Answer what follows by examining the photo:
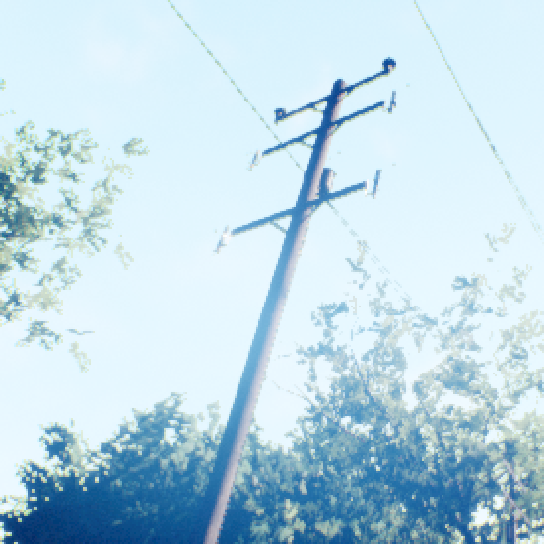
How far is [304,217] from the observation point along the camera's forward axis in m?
7.68

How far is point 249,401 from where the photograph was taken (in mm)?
6101

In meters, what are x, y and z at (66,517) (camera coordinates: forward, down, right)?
(64.38, 24.63, -19.67)

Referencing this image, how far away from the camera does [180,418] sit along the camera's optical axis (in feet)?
217

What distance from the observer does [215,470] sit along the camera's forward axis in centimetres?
563

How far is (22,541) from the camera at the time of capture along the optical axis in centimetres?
6321

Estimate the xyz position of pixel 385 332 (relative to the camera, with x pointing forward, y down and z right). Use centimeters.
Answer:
(3142, 321, 595)

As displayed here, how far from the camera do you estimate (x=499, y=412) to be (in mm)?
29096

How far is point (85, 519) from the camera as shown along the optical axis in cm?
6464

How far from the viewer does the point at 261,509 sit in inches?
1994

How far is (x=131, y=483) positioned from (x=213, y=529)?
5881 centimetres

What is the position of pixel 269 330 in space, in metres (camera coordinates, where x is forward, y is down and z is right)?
(6.66, 0.65, 0.02)

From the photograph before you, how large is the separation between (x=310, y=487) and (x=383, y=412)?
90.0ft

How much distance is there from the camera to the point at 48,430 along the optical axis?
227ft

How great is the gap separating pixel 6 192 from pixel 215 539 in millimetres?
17524
